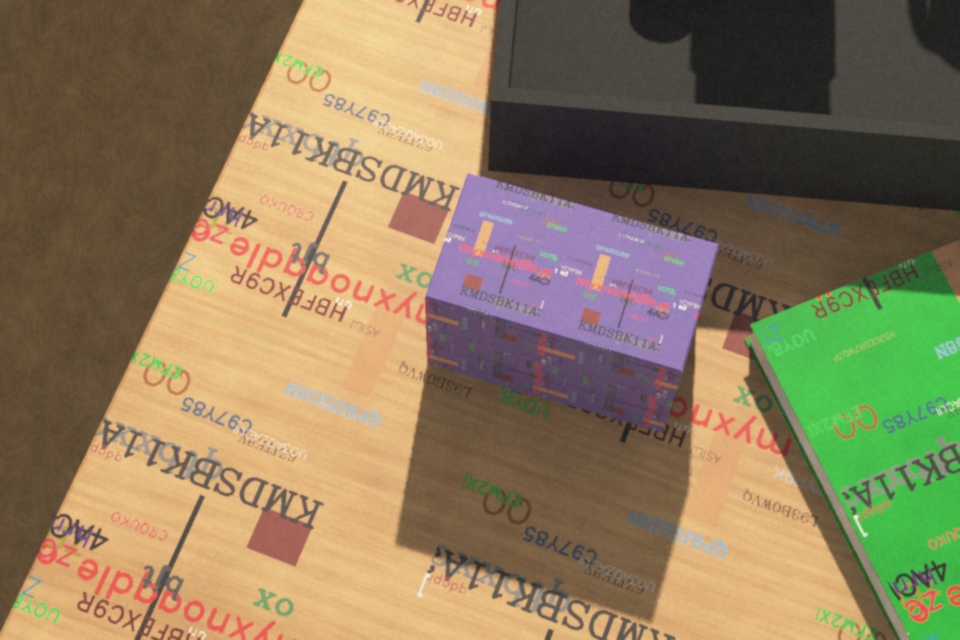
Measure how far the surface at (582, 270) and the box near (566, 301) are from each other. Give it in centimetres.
1.6
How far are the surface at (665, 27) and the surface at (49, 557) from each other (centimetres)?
39.9
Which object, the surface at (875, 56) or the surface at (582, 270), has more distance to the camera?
surface at (875, 56)
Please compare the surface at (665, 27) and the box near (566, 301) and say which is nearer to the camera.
box near (566, 301)
